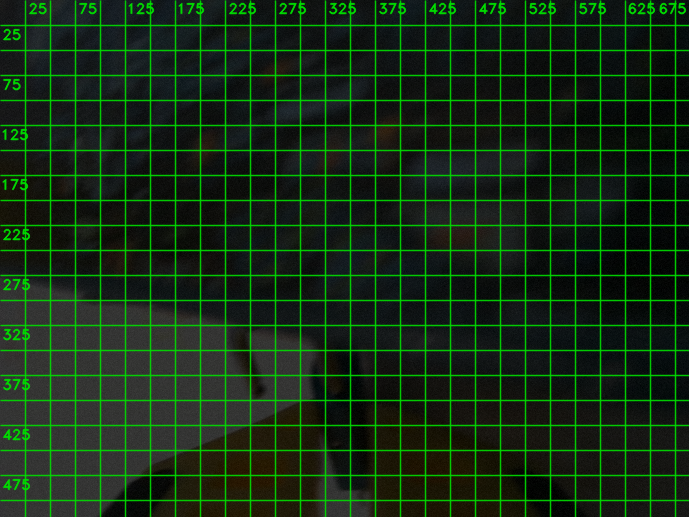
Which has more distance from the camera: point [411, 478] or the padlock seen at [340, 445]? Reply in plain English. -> The padlock seen at [340, 445] is the more distant one.
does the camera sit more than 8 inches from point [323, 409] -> no
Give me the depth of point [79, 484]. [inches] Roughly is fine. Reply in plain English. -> Roughly 9 inches.
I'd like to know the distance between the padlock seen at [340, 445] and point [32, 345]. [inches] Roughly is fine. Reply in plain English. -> It comes to 13 inches.
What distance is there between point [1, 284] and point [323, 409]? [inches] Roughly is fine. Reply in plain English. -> Somewhere around 17 inches.
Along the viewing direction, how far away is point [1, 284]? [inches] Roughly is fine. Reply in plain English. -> The camera is 15 inches from point [1, 284].
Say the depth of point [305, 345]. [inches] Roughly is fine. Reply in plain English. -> It's roughly 5 inches from the lens.
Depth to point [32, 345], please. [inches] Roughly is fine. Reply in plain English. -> 12 inches or so.
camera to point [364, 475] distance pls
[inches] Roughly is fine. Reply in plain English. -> The camera is 4 inches from point [364, 475].
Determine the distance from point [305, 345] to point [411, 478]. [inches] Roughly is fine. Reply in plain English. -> I'd say 3 inches.
